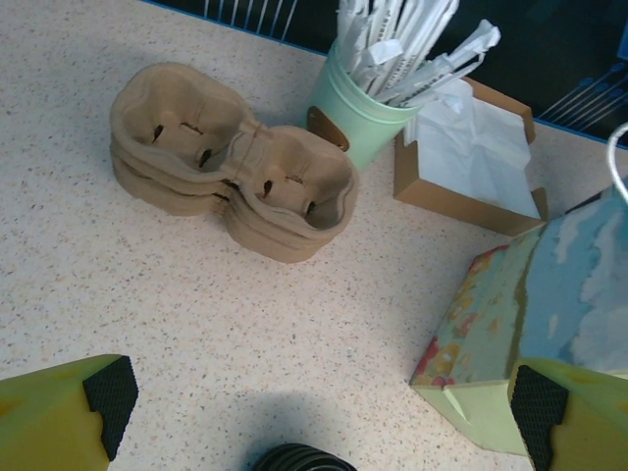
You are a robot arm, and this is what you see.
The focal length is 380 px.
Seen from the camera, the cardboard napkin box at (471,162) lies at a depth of 523 millimetres.
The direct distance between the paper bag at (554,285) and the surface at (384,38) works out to 259 millimetres.
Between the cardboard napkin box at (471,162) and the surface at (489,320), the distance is 240 millimetres.
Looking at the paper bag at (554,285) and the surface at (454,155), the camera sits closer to the paper bag at (554,285).
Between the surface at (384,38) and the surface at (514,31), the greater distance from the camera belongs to the surface at (514,31).
